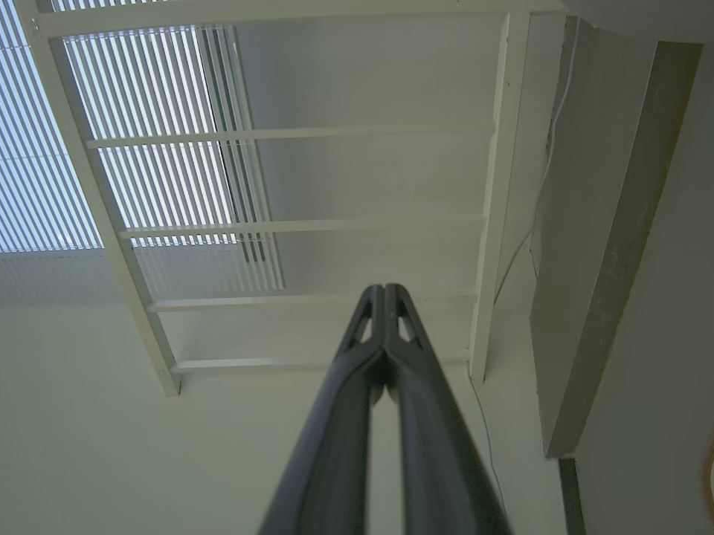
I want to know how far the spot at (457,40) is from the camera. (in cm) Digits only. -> 81
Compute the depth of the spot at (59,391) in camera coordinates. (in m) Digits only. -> 1.03
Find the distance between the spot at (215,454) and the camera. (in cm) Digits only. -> 94
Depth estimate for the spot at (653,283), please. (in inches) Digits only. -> 24
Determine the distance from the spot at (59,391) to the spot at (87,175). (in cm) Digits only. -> 67
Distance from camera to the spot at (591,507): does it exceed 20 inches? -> Yes.
